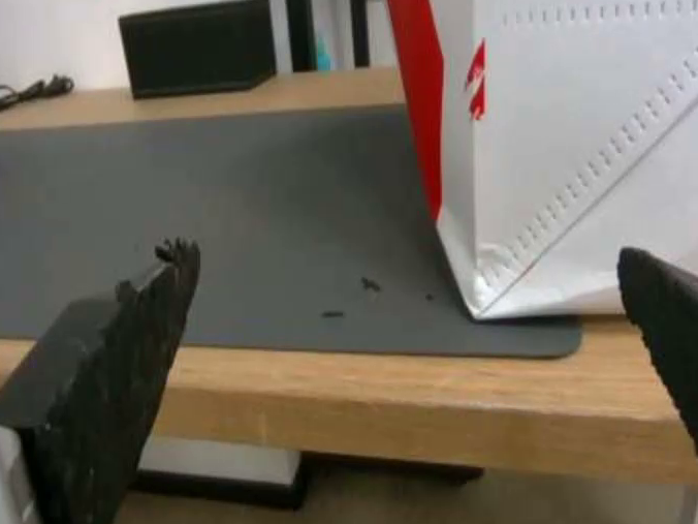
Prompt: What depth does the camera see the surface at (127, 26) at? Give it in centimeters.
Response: 77.4

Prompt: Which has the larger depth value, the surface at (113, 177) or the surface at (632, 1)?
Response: surface at (113, 177)

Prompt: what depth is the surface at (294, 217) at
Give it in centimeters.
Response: 37.9

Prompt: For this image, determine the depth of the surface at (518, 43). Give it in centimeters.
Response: 19.7

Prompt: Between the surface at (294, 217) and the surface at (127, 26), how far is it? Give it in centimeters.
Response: 55.2

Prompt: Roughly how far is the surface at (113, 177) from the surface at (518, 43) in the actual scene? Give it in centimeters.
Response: 43.3

